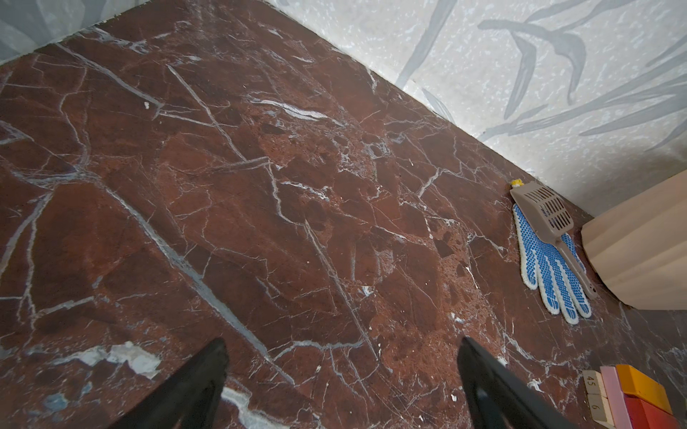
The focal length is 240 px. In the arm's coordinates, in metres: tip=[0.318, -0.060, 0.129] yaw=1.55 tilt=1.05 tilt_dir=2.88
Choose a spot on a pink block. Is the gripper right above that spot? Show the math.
Pink block: at (609, 374)
Spot straight below the gripper: (279, 360)
Gap right in the image: about 0.394 m
Gap up in the image: about -0.014 m
Image right, in the arm's axes = (cos(yaw), sin(yaw)) = (cos(1.55), sin(1.55)) = (0.021, 1.000)
Image up, in the arm's axes = (-sin(yaw), cos(yaw)) = (-1.000, 0.021)
Move = gap right * image right + gap up * image up = 0.394 * (0.021, 1.000) + (-0.014) * (-1.000, 0.021) = (0.022, 0.394) m
Target = tip + move = (0.318, -0.060) + (0.022, 0.394) = (0.340, 0.334) m
Length of the move = sqrt(0.022^2 + 0.394^2) = 0.395 m
Lined up (within 0.02 m)? 0.395 >= 0.02, so no
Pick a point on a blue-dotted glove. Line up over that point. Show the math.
Blue-dotted glove: at (545, 271)
Spot straight below the gripper: (279, 360)
Gap right in the image: about 0.378 m
Gap up in the image: about 0.108 m
Image right, in the arm's axes = (cos(yaw), sin(yaw)) = (cos(1.55), sin(1.55)) = (0.021, 1.000)
Image up, in the arm's axes = (-sin(yaw), cos(yaw)) = (-1.000, 0.021)
Move = gap right * image right + gap up * image up = 0.378 * (0.021, 1.000) + 0.108 * (-1.000, 0.021) = (-0.100, 0.380) m
Target = tip + move = (0.318, -0.060) + (-0.100, 0.380) = (0.218, 0.320) m
Length of the move = sqrt((-0.100)^2 + 0.380^2) = 0.393 m
Lined up already (within 0.02 m)? 0.393 >= 0.02, so no
